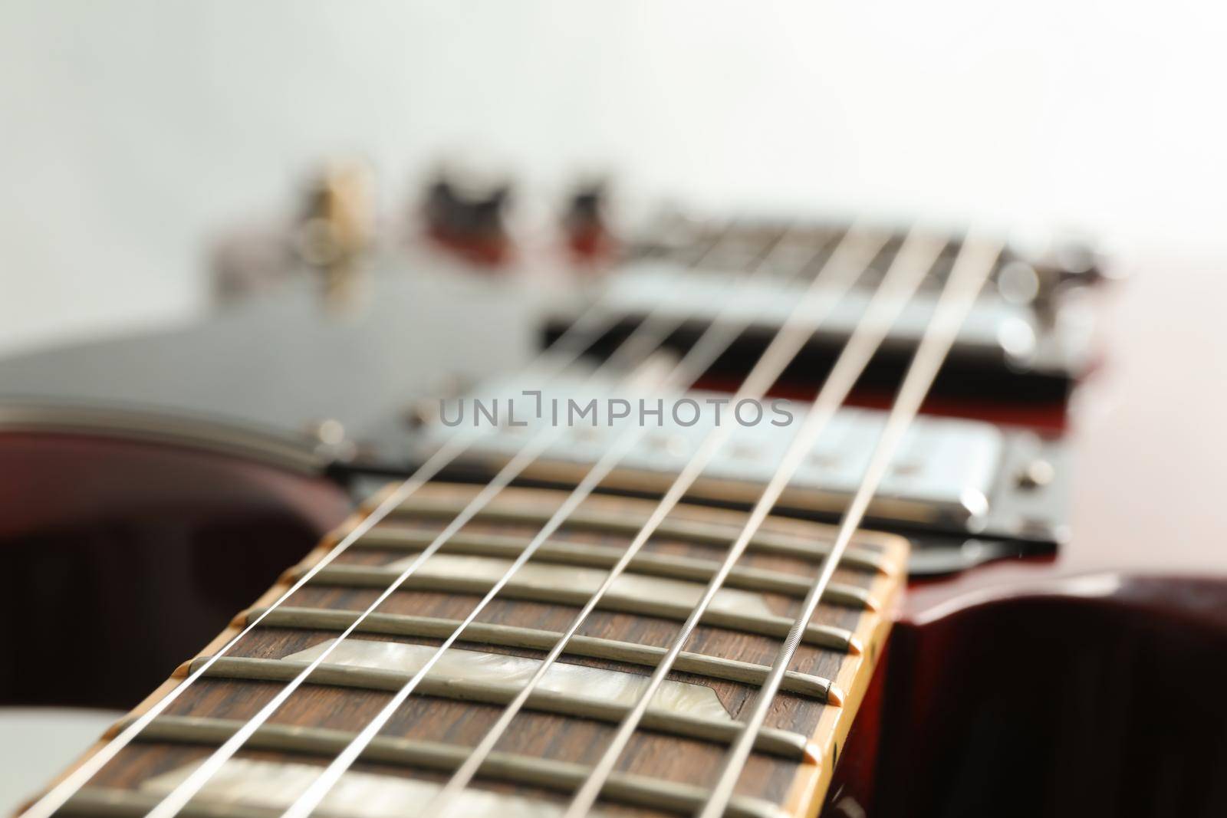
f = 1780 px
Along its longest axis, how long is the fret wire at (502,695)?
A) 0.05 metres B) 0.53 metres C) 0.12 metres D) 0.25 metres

A

